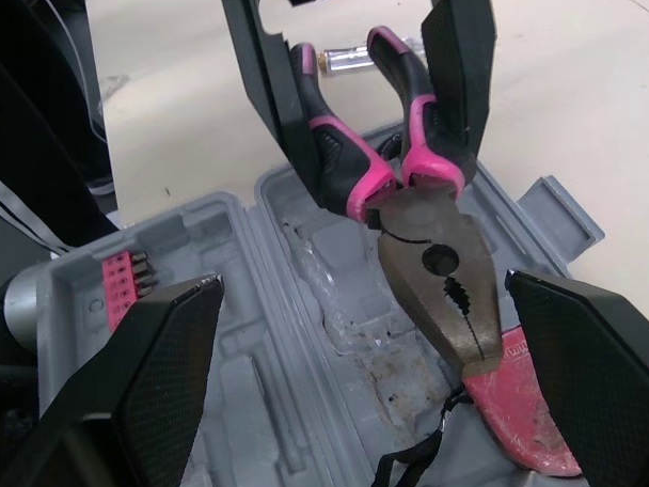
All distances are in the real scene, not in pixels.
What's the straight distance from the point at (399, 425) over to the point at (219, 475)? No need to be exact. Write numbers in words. Seventy-nine millimetres.
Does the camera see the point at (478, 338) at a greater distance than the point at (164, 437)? Yes.
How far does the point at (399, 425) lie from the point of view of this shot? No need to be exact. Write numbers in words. One hundred seventy-nine millimetres.
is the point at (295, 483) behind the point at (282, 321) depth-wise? No.
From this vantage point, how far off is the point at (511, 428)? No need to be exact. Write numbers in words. One hundred sixty-one millimetres.
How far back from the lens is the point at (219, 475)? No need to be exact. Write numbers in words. One hundred seventy-five millimetres.
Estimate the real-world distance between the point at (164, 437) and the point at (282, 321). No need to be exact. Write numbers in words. One hundred thirty-four millimetres.
